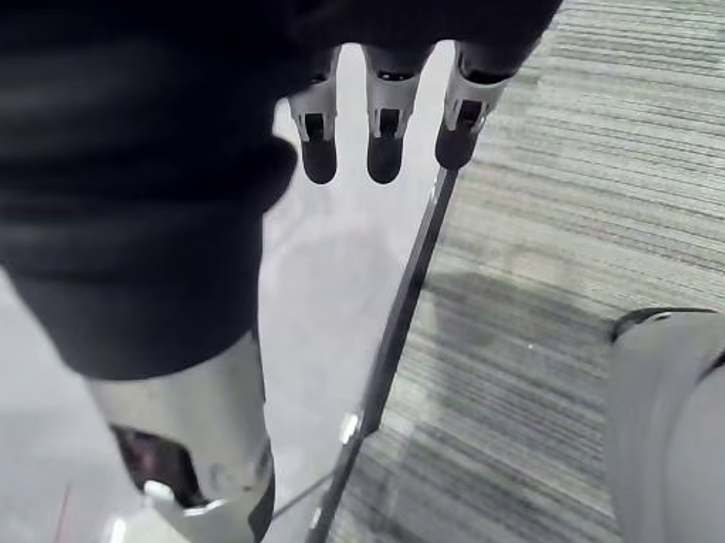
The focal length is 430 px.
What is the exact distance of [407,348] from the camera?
659 millimetres

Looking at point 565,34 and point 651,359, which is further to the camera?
point 565,34

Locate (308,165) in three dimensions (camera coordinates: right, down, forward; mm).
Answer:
(-19, -37, 149)

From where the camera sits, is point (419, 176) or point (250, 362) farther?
point (419, 176)

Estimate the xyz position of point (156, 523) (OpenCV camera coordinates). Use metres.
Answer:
(-0.142, 0.174, 0.286)

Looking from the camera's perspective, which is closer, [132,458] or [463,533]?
[132,458]

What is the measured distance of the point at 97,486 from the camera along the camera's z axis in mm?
234

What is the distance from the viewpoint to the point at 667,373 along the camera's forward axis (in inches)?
5.73

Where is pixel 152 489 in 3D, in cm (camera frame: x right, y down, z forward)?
(-3.4, 3.6, 6.8)

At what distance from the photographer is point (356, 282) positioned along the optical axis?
0.448m

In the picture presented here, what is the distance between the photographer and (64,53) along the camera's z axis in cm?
3.7

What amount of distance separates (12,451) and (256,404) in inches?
7.58

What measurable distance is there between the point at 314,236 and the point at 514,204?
359mm

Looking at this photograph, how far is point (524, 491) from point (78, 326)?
2.125 ft

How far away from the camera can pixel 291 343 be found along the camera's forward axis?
0.372m

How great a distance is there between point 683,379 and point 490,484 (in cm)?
53.6

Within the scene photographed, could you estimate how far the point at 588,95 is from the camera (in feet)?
1.889

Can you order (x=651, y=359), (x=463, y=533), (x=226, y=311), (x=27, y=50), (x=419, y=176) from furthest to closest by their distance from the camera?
(x=463, y=533) → (x=419, y=176) → (x=651, y=359) → (x=226, y=311) → (x=27, y=50)

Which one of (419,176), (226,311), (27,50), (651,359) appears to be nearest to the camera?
(27,50)

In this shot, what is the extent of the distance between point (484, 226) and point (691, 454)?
52.5 cm

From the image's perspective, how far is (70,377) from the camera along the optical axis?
0.203m

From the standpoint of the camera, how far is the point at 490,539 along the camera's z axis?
0.591m

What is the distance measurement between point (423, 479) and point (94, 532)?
49.0 centimetres
